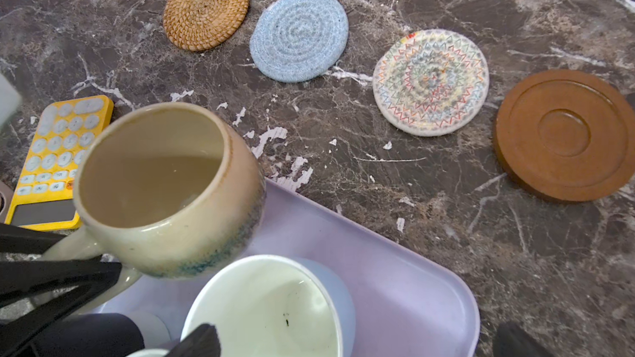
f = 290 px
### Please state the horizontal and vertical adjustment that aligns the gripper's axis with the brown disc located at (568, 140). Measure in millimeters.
180 mm to the right and 4 mm up

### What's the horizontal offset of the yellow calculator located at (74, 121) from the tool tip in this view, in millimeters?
300 mm to the left

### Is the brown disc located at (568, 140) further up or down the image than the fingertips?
up

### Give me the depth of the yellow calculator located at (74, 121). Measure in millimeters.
311 mm

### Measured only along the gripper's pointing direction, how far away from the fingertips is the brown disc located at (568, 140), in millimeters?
161 mm

